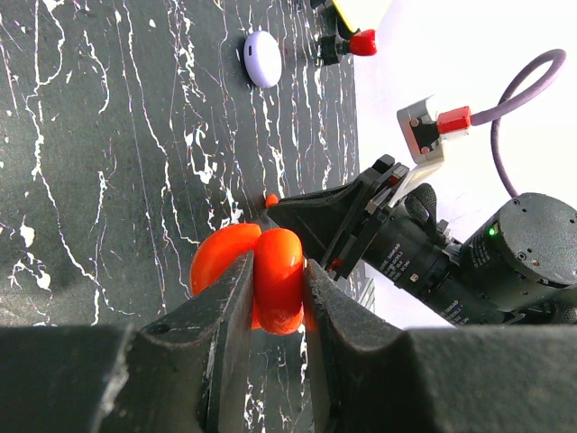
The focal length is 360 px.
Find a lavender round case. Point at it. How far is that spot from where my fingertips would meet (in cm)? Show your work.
Where the fingertips would meet: at (277, 264), depth ≈ 14.9 cm
Lavender round case: at (263, 59), depth ≈ 31.2 cm
Ahead = object depth − fingertip depth = 31.2 − 14.9 = 16.3 cm
Right of the fingertips ≈ -1.4 cm
Down from the fingertips ≈ -16.1 cm
Distance = √(ahead² + right² + down²) = √(16.3² + (-1.4)² + (-16.1)²) = 23.0 cm
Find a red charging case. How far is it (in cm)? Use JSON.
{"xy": [271, 280], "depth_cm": 13.5}
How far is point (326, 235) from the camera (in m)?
0.301
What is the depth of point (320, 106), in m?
0.514
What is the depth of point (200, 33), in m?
0.261
